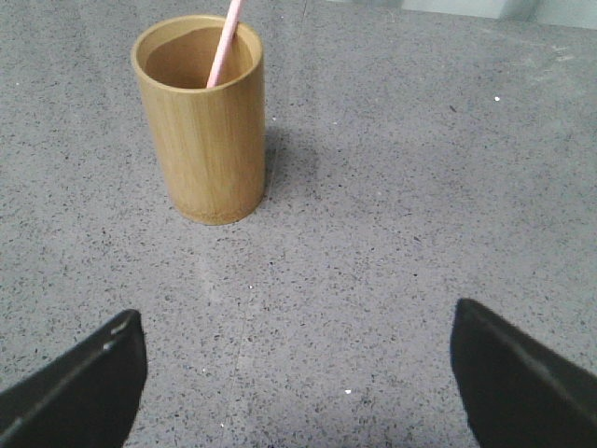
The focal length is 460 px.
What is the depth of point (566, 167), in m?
0.42
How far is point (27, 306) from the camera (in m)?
0.31
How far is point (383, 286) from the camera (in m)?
0.34
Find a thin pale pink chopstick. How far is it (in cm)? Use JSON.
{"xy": [218, 64], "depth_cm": 30.8}
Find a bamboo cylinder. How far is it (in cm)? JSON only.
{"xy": [208, 131], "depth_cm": 28.0}
